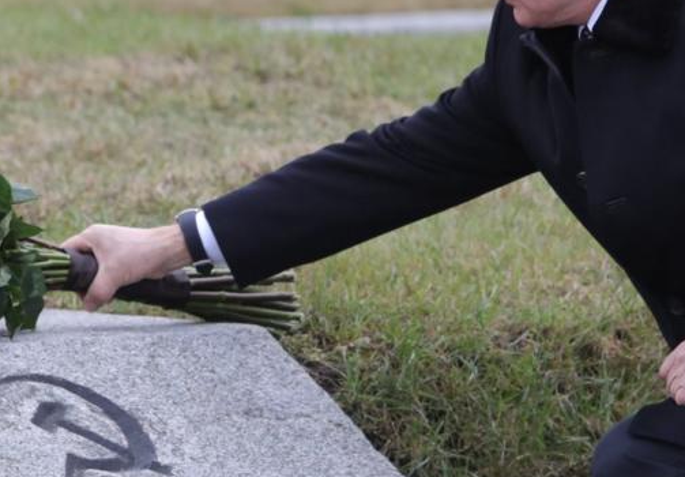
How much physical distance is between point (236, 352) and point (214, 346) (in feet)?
0.15

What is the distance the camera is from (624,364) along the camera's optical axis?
31.2 feet

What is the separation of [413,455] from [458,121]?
3.60 feet

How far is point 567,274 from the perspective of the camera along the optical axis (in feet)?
33.5

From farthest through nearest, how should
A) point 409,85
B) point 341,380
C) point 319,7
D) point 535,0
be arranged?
point 319,7, point 409,85, point 341,380, point 535,0

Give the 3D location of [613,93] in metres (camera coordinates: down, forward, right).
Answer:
(-0.23, 7.40, 0.43)

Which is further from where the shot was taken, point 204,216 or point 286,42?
point 286,42

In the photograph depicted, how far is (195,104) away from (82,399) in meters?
6.37

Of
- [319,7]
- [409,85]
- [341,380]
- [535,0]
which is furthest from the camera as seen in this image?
[319,7]

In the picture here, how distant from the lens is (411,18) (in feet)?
64.7

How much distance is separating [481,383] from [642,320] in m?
0.65

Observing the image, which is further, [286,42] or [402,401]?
[286,42]

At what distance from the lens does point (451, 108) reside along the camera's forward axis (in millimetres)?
8037

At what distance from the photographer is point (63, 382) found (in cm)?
788

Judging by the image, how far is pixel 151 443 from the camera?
25.6 ft

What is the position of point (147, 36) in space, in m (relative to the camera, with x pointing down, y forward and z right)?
(-0.71, 16.34, -0.69)

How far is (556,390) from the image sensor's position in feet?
30.6

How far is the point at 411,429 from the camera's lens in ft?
29.6

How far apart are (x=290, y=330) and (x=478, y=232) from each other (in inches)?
86.1

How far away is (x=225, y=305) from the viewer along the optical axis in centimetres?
864

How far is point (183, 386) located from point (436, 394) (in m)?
1.12

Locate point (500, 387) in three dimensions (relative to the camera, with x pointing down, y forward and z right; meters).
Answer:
(0.30, 9.19, 0.31)

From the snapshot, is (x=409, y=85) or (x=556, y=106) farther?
(x=409, y=85)
